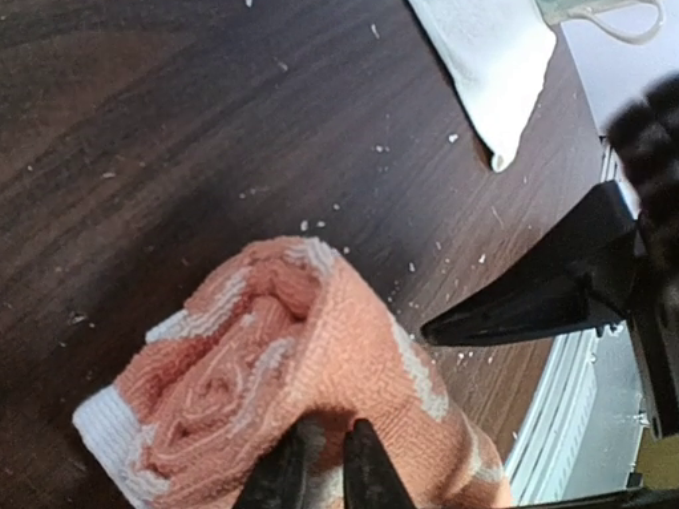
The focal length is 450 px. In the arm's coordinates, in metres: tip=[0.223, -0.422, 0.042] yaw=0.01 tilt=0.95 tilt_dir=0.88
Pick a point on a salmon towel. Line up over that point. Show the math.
Salmon towel: at (283, 339)
Spot straight below the gripper: (324, 437)
Offset right in the picture ≈ -0.015 m
Offset up in the picture ≈ 0.024 m
Picture right, in the arm's axes = (cos(yaw), sin(yaw)) = (cos(0.01), sin(0.01)) = (1.000, 0.010)
Picture up, in the arm's axes = (-sin(yaw), cos(yaw)) = (-0.010, 1.000)
Move = offset right × picture right + offset up × picture up = -0.015 × (1.000, 0.010) + 0.024 × (-0.010, 1.000) = (-0.015, 0.024) m
Target = tip + move = (0.223, -0.422) + (-0.015, 0.024) = (0.208, -0.398) m
Distance to move = √((-0.015)² + 0.024²) = 0.028 m
Already lined up (within 0.02 m)? 0.028 ≥ 0.02, so no
